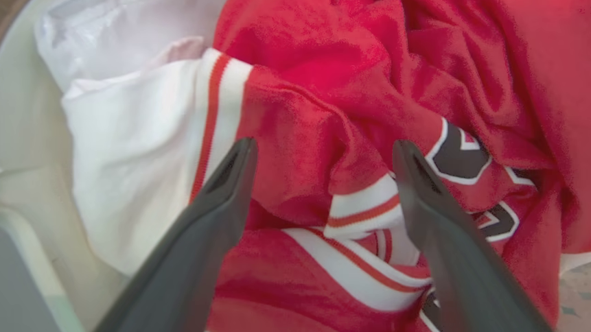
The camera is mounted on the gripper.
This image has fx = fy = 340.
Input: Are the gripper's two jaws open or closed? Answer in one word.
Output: Open
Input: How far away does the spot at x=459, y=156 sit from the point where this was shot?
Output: roughly 13 cm
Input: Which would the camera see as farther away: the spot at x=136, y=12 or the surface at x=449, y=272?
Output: the spot at x=136, y=12
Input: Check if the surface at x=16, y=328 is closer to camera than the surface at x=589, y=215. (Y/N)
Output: Y
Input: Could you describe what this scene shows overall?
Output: A gripper with two dark fingers is positioned over a crumpled pile of mostly red fabric with white parts, striped trim and dark markings outlined in white. The cloth seems to be lying in a pale container with a rounded edge.
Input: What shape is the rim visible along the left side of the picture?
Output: Curved, like part of a circle
